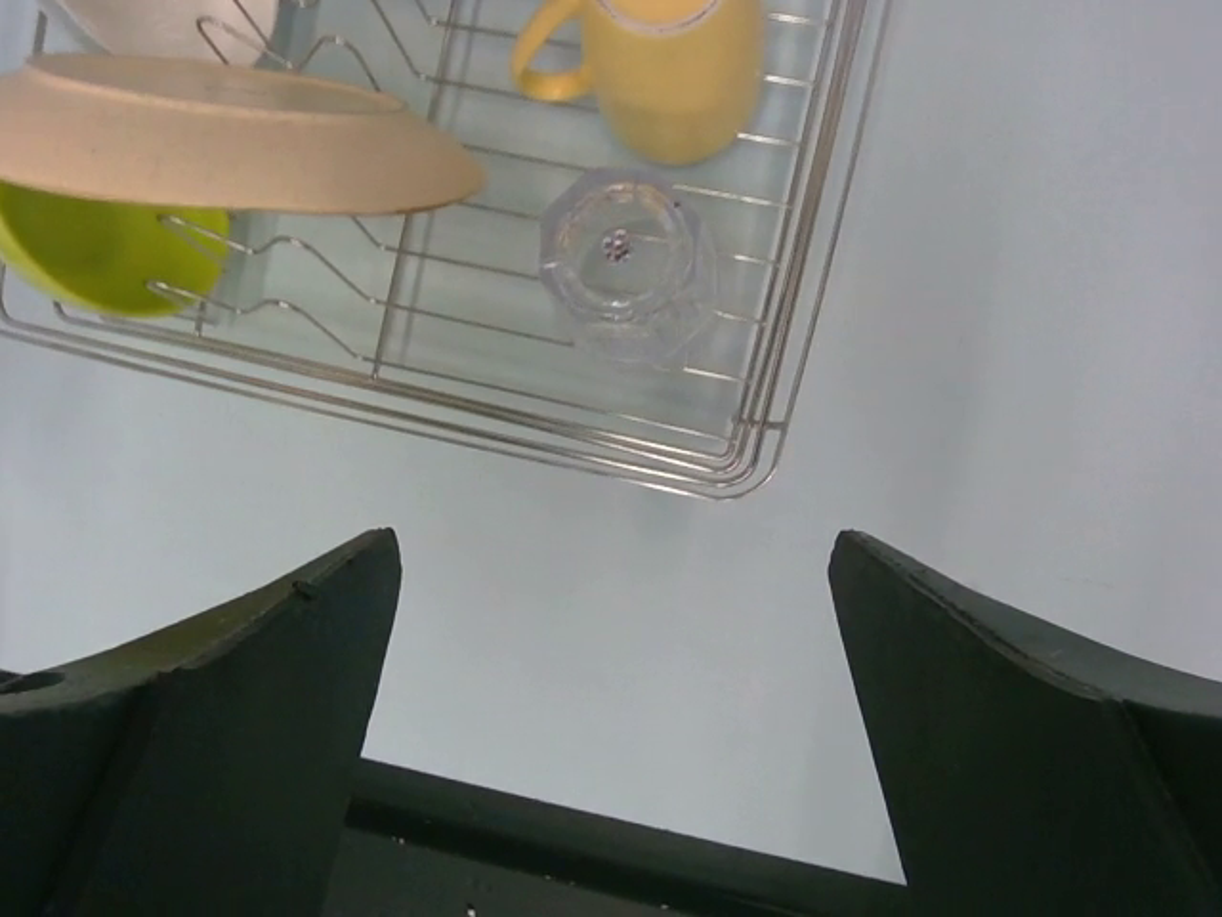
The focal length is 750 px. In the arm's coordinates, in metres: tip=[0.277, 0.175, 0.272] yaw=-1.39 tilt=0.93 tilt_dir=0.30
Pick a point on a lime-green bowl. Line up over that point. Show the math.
Lime-green bowl: pixel (90, 253)
Where the gripper would land: (696, 509)
Error right in the image ≈ -0.291 m
Error up in the image ≈ 0.130 m
Image right, in the arm's axes = (cos(yaw), sin(yaw)) = (cos(-1.39), sin(-1.39)) = (0.180, -0.984)
Image up, in the arm's axes = (-sin(yaw), cos(yaw)) = (0.984, 0.180)
Move = error right * image right + error up * image up = -0.291 * (0.180, -0.984) + 0.130 * (0.984, 0.180) = (0.076, 0.310) m
Target = tip + move = (0.277, 0.175) + (0.076, 0.310) = (0.353, 0.485) m
Length of the move = sqrt(0.076^2 + 0.310^2) = 0.319 m
Already lined up (within 0.02 m)? 0.319 >= 0.02, so no
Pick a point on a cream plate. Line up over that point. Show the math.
Cream plate: pixel (104, 128)
Where the gripper would land: (696, 509)
Error right in the image ≈ -0.178 m
Error up in the image ≈ 0.129 m
Image right, in the arm's axes = (cos(yaw), sin(yaw)) = (cos(-1.39), sin(-1.39)) = (0.180, -0.984)
Image up, in the arm's axes = (-sin(yaw), cos(yaw)) = (0.984, 0.180)
Move = error right * image right + error up * image up = -0.178 * (0.180, -0.984) + 0.129 * (0.984, 0.180) = (0.095, 0.198) m
Target = tip + move = (0.277, 0.175) + (0.095, 0.198) = (0.372, 0.373) m
Length of the move = sqrt(0.095^2 + 0.198^2) = 0.220 m
Already lined up (within 0.02 m)? 0.220 >= 0.02, so no
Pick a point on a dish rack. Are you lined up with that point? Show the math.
Dish rack: pixel (405, 323)
Where the gripper would land: (696, 509)
Error right in the image ≈ -0.161 m
Error up in the image ≈ 0.105 m
Image right, in the arm's axes = (cos(yaw), sin(yaw)) = (cos(-1.39), sin(-1.39)) = (0.180, -0.984)
Image up, in the arm's axes = (-sin(yaw), cos(yaw)) = (0.984, 0.180)
Move = error right * image right + error up * image up = -0.161 * (0.180, -0.984) + 0.105 * (0.984, 0.180) = (0.074, 0.177) m
Target = tip + move = (0.277, 0.175) + (0.074, 0.177) = (0.351, 0.352) m
Length of the move = sqrt(0.074^2 + 0.177^2) = 0.192 m
Lined up (within 0.02 m)? 0.192 >= 0.02, so no
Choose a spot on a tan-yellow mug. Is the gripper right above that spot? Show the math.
Tan-yellow mug: pixel (673, 67)
Where the gripper would land: (696, 509)
Error right in the image ≈ 0.001 m
Error up in the image ≈ 0.174 m
Image right, in the arm's axes = (cos(yaw), sin(yaw)) = (cos(-1.39), sin(-1.39)) = (0.180, -0.984)
Image up, in the arm's axes = (-sin(yaw), cos(yaw)) = (0.984, 0.180)
Move = error right * image right + error up * image up = 0.001 * (0.180, -0.984) + 0.174 * (0.984, 0.180) = (0.171, 0.030) m
Target = tip + move = (0.277, 0.175) + (0.171, 0.030) = (0.448, 0.205) m
Length of the move = sqrt(0.171^2 + 0.030^2) = 0.174 m
Lined up (within 0.02 m)? 0.174 >= 0.02, so no
